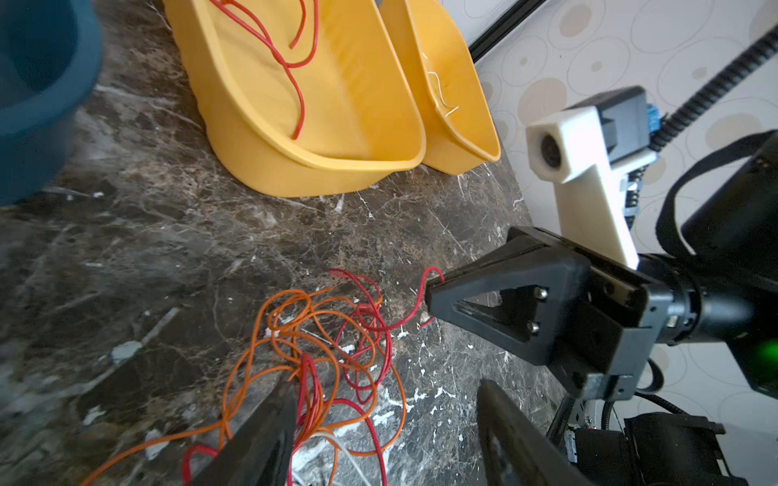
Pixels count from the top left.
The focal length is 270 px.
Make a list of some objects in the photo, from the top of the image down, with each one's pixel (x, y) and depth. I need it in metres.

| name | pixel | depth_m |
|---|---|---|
| yellow plastic bin | [436, 62] | 0.452 |
| yellow plastic bin | [363, 124] | 0.268 |
| orange wire | [287, 316] | 0.172 |

